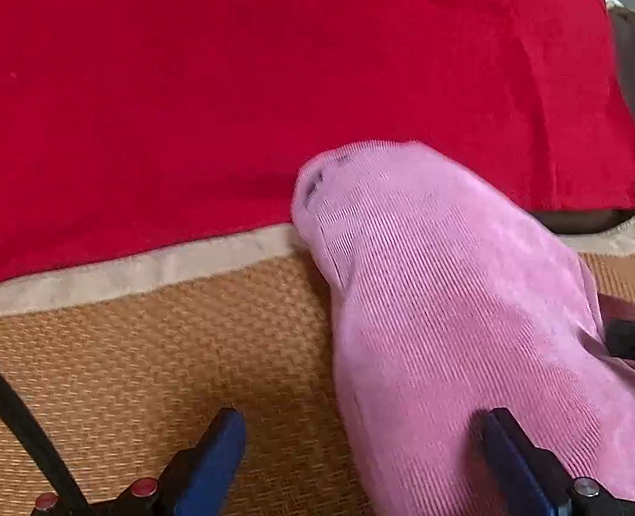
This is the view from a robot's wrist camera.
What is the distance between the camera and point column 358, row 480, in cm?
Roughly 15.1 centimetres.

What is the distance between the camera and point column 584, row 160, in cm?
Roughly 37.0 centimetres.

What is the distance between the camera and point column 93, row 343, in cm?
Roughly 22.4 centimetres.

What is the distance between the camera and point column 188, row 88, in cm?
Roughly 30.7 centimetres.

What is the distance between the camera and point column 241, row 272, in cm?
Roughly 27.4 centimetres.

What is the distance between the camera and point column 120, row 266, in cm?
Roughly 29.3 centimetres.

